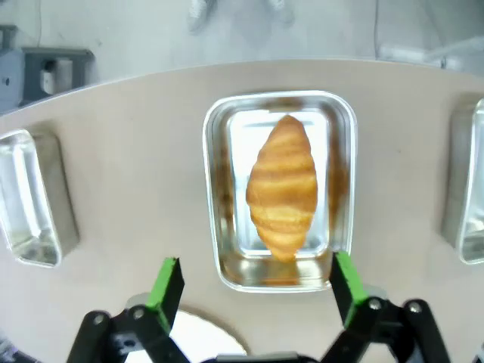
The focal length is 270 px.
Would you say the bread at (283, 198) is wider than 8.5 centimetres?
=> No
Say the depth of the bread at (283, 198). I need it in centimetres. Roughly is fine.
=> I'd say 23 centimetres.
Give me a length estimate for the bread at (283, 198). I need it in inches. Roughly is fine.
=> My estimate is 5 inches.
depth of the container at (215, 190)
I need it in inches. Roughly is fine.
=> Somewhere near 9 inches.
